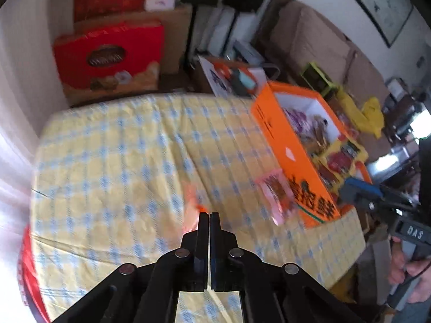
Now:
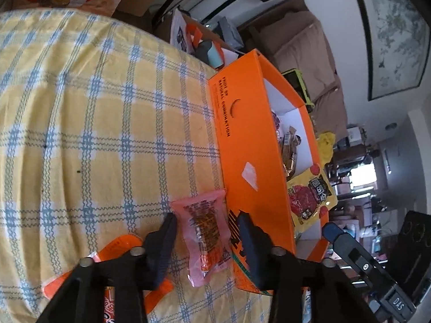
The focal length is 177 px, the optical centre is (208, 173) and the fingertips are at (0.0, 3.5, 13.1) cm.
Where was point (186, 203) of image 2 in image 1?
[262, 179]
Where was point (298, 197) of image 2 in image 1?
[334, 160]
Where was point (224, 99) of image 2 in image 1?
[263, 119]
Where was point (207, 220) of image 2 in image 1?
[275, 185]
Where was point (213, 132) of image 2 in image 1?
[264, 139]
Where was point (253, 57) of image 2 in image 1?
[268, 89]
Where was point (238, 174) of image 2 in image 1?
[285, 159]
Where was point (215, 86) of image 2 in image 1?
[256, 113]
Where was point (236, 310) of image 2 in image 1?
[311, 245]
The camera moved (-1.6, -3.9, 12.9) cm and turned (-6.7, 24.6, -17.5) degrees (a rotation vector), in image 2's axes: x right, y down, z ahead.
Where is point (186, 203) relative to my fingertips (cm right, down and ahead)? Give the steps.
Same point in image 1: (262, 179)
Lens distortion: small
Without the rotation = (262, 179) rotated by (6.7, -24.6, 17.5) degrees = (184, 162)
Parallax in y = 162 - 203 = -41 px
Pixels from centre = 162 - 173 = -11 px
Depth = (focal length * move down - pixels from centre * move ahead) / parallax = (177 * (-3.9) - (-11) * 12.9) / (-41) = (-690.3 - (-141.9)) / (-41) = -548.4 / (-41) = 13.4 cm
Right of the camera = (x - centre x) * depth / focal length = (186 - 208) * 13.4 / 177 = -1.7 cm
Down from the camera = (y - centre y) * depth / focal length = (203 - 173) * 13.4 / 177 = 2.3 cm
From the fingertips = (right, down, depth) - fingertips = (-1.7, 2.3, 13.4) - (0.0, 3.5, 13.1) = (-1.7, -1.2, 0.3) cm
Between the fingers? maybe
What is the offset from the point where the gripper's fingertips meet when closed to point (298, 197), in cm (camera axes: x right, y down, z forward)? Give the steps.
Same point in image 1: (334, 160)
Lens distortion: too large to triangulate
Depth ≈ 22.4 cm
Right of the camera ≈ 12.6 cm
Down from the camera ≈ 3.4 cm
From the fingertips = (right, down, depth) - fingertips = (12.6, 3.4, 22.4) - (0.0, 3.5, 13.1) = (12.6, -0.1, 9.3) cm
Between the fingers? no
